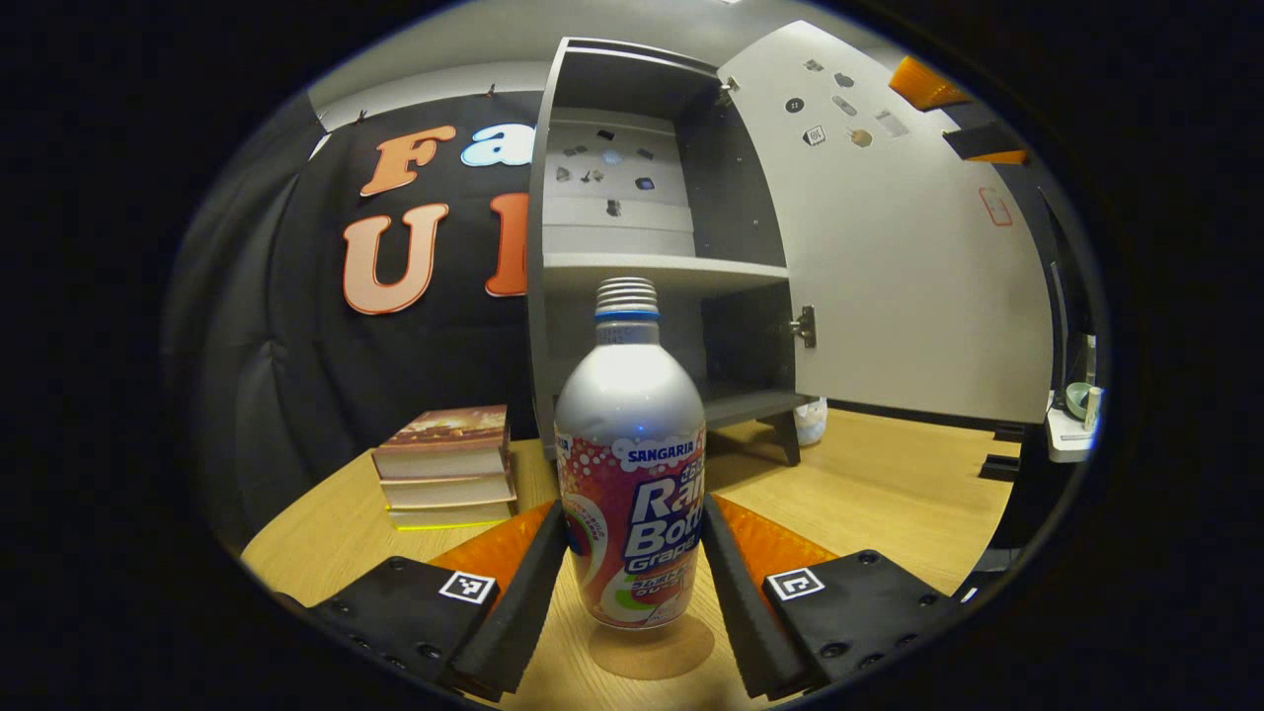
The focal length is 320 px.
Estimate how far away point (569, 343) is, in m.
0.554
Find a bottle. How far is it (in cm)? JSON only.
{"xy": [629, 423], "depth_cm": 9.6}
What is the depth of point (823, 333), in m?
0.352
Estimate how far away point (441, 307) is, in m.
0.635
